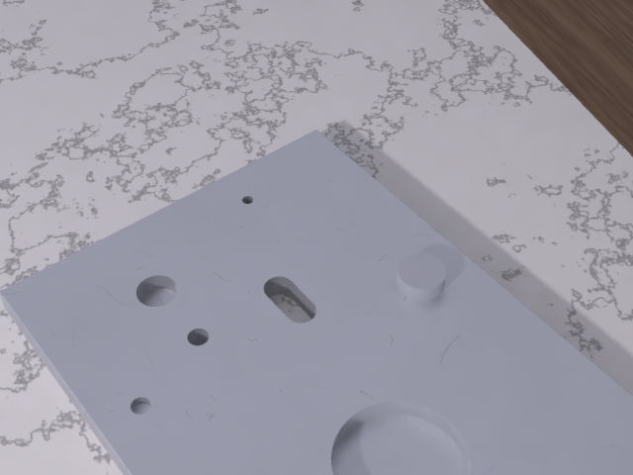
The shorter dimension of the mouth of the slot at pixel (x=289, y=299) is 12 millimetres.
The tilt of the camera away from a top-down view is 43°.
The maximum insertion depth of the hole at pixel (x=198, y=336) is 7 millimetres.
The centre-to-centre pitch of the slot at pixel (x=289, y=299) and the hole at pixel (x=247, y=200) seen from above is 57 millimetres.
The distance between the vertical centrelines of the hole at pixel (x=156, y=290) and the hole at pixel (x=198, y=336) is 28 millimetres.
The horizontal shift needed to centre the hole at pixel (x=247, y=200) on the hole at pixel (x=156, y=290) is 59 millimetres.
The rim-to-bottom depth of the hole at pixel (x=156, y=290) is 8 millimetres.
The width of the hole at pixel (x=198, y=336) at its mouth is 8 millimetres.
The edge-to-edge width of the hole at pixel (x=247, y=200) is 5 millimetres.
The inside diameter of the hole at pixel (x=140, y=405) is 7 millimetres.
